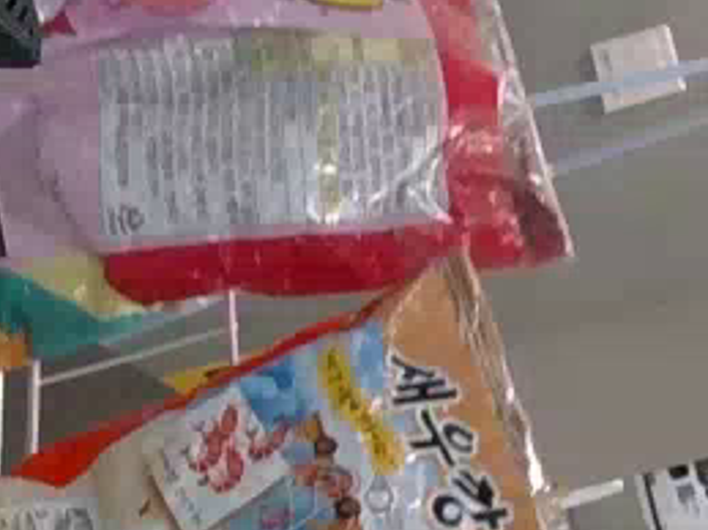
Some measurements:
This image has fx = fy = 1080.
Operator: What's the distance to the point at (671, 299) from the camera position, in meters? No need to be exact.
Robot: 1.42 m
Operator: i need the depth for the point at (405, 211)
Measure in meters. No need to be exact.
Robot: 0.31 m
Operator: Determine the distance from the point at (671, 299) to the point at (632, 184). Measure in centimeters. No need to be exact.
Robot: 16 cm
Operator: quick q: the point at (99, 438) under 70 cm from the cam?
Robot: yes
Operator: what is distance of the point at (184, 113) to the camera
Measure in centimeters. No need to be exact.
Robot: 32 cm
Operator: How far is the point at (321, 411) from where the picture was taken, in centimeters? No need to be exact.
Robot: 27 cm
